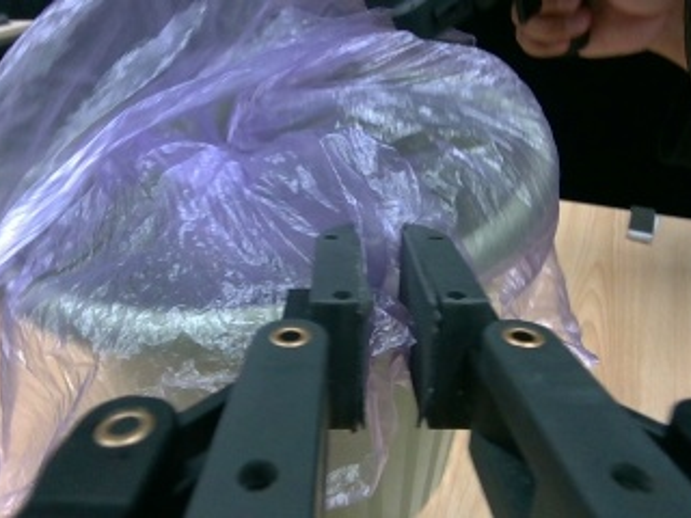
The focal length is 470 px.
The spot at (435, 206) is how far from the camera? 12.0 cm
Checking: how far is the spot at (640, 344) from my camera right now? 33.9 cm
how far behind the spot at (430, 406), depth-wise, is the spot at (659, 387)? 22.7 cm
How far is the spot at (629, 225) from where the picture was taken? 45.1 cm
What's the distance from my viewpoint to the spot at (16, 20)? 141.7 cm
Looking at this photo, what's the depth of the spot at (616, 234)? 44.6 cm
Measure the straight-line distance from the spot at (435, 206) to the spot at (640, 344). 30.1 cm
